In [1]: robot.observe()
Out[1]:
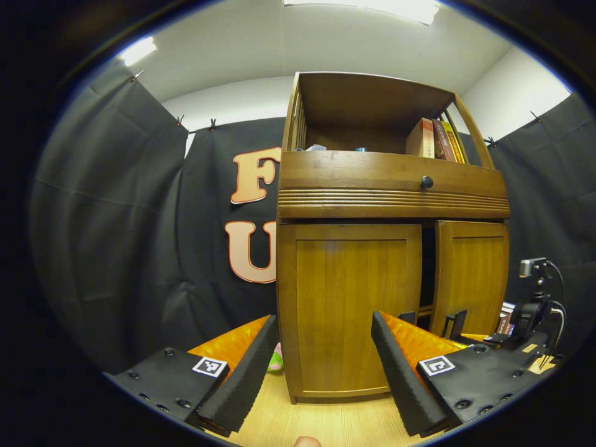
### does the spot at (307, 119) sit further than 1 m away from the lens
No

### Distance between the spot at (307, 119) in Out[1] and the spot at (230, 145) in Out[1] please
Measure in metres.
About 0.519 m

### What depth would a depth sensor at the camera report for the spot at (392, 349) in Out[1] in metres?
About 0.084 m

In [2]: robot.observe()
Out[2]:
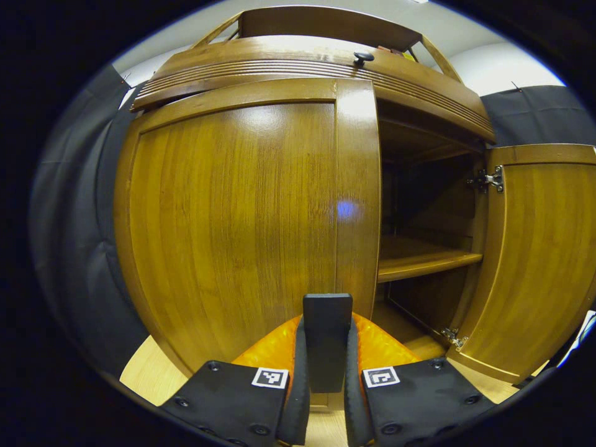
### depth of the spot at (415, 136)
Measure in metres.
About 0.235 m

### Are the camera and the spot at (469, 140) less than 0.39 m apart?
Yes

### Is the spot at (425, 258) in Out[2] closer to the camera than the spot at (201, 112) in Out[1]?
Yes

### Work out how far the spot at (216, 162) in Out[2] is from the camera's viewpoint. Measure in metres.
About 0.149 m

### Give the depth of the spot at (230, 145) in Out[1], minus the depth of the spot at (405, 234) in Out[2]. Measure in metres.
0.589 m

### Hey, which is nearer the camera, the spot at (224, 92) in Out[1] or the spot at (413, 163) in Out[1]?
The spot at (413, 163) in Out[1]

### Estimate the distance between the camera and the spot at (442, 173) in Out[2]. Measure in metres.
About 0.331 m

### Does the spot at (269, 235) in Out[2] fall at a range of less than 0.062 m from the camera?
No

